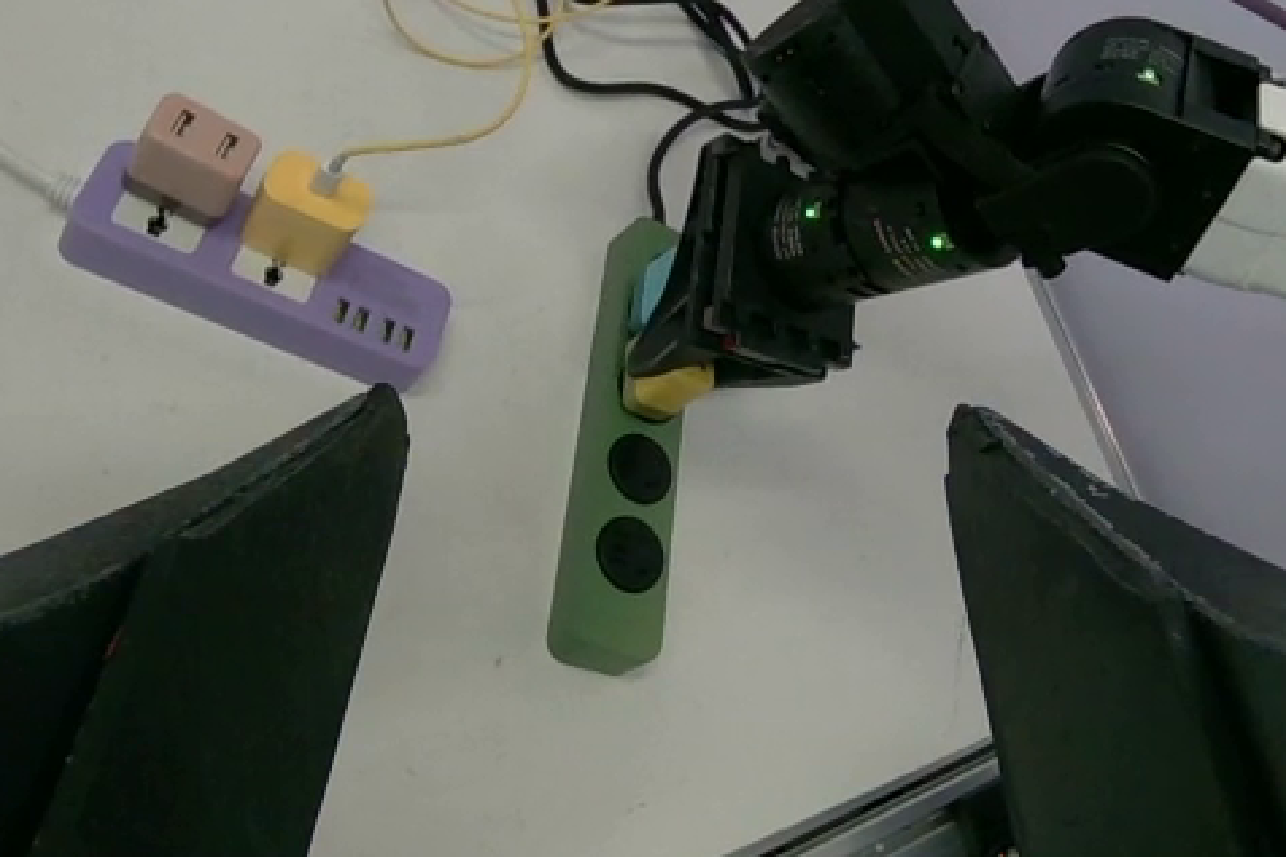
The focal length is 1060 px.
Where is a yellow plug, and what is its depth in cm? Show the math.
Pixel: (303, 230)
Opposite edges: (259, 192), (351, 236)
Apparent size = sqrt((351 - 259)**2 + (236 - 192)**2) = 102 px
True size ~ 4.0 cm
Distance = focal length * true size / apparent size = 1060 * 4.0 / 102 = 41.6 cm
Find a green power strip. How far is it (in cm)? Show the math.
Pixel: (616, 553)
Opposite edges: (577, 442), (676, 451)
Apparent size = sqrt((676 - 577)**2 + (451 - 442)**2) = 99 px
True size ~ 5.0 cm
Distance = focal length * true size / apparent size = 1060 * 5.0 / 99 = 53.5 cm
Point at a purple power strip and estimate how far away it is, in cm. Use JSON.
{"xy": [370, 319], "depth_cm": 47.5}
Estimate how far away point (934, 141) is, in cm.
37.0
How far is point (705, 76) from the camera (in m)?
0.749
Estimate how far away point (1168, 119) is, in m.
0.326
